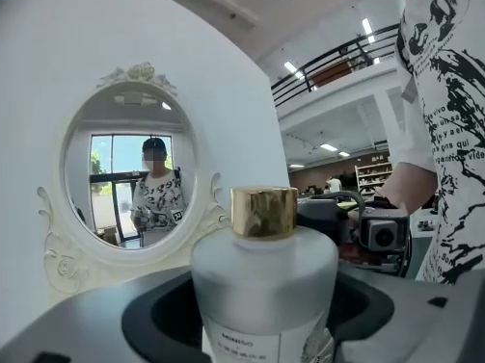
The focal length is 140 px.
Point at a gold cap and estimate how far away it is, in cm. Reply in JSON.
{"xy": [263, 212], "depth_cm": 8.5}
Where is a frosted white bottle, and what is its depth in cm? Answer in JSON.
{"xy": [263, 303], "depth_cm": 6.5}
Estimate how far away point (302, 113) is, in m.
2.680
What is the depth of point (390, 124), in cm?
163.3
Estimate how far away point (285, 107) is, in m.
2.867
